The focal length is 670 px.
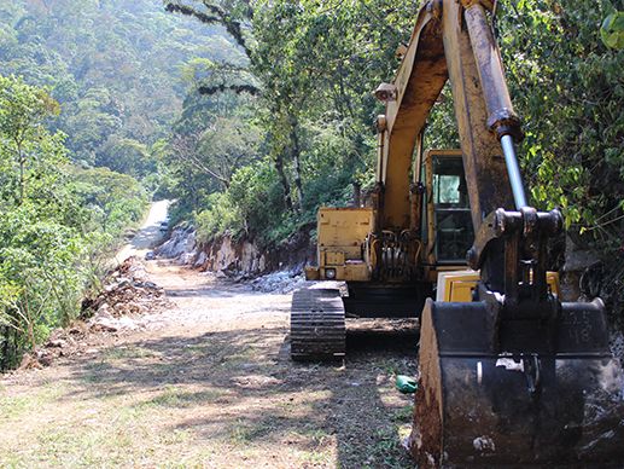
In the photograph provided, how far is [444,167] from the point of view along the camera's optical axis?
7842 millimetres

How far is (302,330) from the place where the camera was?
25.7 ft

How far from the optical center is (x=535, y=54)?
270 inches

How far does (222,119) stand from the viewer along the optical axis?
4729cm

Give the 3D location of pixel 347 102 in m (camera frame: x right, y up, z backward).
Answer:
(1.24, 4.68, -23.58)

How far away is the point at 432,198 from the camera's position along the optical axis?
306 inches

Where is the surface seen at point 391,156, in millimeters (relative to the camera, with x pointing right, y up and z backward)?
(907, 887, -7599)

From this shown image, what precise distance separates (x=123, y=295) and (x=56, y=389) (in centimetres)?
870

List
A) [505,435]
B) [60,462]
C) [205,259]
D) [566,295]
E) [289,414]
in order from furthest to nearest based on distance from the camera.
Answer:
[205,259], [566,295], [289,414], [60,462], [505,435]

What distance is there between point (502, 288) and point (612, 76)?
2138 mm

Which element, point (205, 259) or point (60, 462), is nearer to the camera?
point (60, 462)

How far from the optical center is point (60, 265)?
13.5m

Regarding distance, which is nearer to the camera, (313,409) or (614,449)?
(614,449)

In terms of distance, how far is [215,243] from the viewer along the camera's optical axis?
1525 inches

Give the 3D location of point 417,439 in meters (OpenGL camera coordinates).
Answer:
(0.59, -1.16, -3.78)

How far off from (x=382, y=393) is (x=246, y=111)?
159 feet

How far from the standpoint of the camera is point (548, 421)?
3160mm

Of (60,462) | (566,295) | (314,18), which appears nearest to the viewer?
(60,462)

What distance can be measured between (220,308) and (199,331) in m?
4.14

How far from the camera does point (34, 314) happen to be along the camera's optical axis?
12601 millimetres

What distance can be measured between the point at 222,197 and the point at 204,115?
22.2 m

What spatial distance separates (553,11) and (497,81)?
3124 millimetres
